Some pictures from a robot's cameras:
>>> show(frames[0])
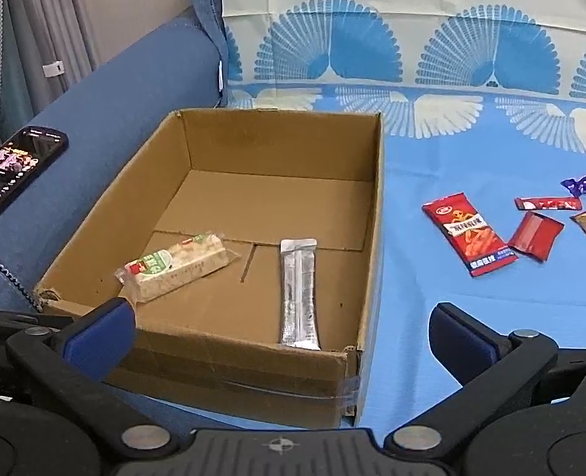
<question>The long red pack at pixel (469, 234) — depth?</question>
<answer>54.4 centimeters</answer>
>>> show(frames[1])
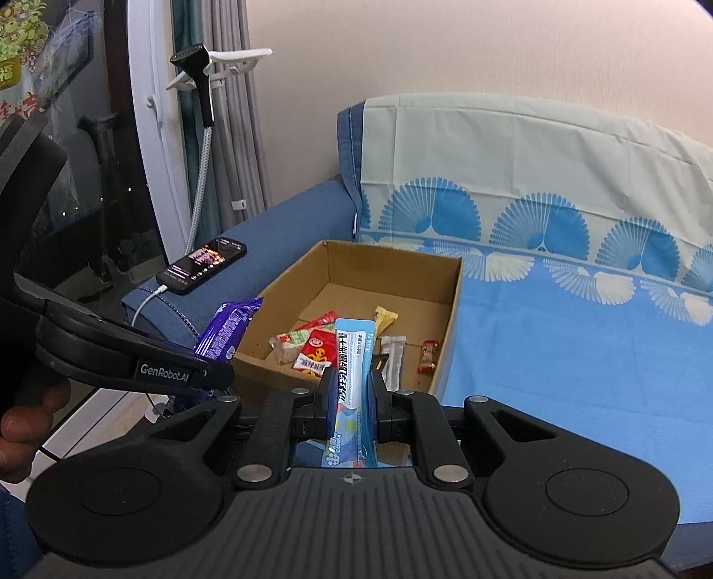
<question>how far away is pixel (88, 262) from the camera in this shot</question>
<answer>113.7 centimeters</answer>
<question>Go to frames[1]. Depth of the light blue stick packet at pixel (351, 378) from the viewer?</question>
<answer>13.9 centimeters</answer>
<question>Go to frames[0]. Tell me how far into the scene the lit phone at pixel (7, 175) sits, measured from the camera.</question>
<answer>43.2 centimeters</answer>
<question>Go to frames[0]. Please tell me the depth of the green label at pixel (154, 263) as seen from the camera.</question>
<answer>48.0 centimeters</answer>
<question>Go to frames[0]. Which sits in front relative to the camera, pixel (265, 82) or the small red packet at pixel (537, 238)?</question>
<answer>The small red packet at pixel (537, 238)</answer>
